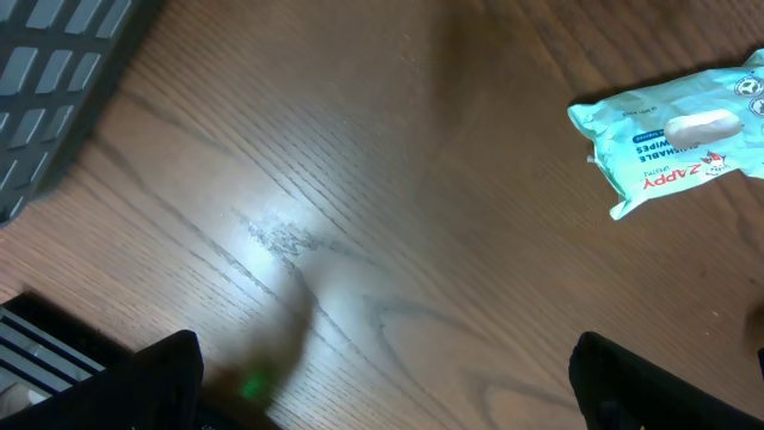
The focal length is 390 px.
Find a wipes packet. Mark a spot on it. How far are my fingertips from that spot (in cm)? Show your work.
Where the fingertips would meet: pixel (380, 353), depth ≈ 9.5 cm
Wipes packet: pixel (675, 131), depth ≈ 23.8 cm
Forward = object depth − fingertip depth = 23.8 − 9.5 = 14.3 cm
Right of the fingertips ≈ 18.1 cm
Down from the fingertips ≈ -8.6 cm
Straight-line distance = √(forward² + right² + down²) = √(14.3² + 18.1² + (-8.6)²) = 24.6 cm
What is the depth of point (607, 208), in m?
0.29
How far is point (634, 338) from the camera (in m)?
0.32
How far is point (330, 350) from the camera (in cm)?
32.5
